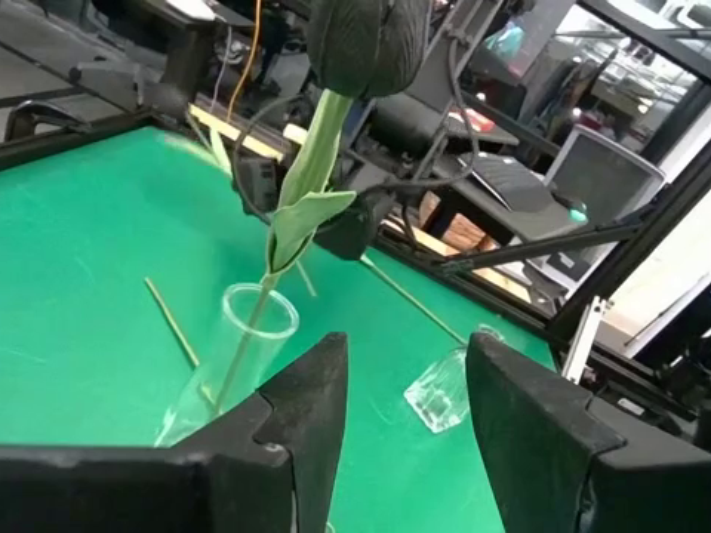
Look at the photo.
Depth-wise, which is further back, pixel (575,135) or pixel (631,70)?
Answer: Looks like pixel (631,70).
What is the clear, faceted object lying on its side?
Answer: It looks like a small clear glass vase.
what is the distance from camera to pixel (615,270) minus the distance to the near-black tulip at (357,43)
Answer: Approximately 56.8 cm.
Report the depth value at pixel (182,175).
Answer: I'd estimate 65.9 cm.
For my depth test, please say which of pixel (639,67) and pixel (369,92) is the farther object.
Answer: The farther one is pixel (639,67).
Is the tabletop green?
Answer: Yes, the tabletop is green.
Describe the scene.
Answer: A dark artificial tulip with a green stem stands in a clear vase on a green work surface, with another clear glass vessel lying nearby. Two black gripper fingers reach in from the bottom of the view. Behind the surface are a black frame, cables, a chair and a cluttered workspace.
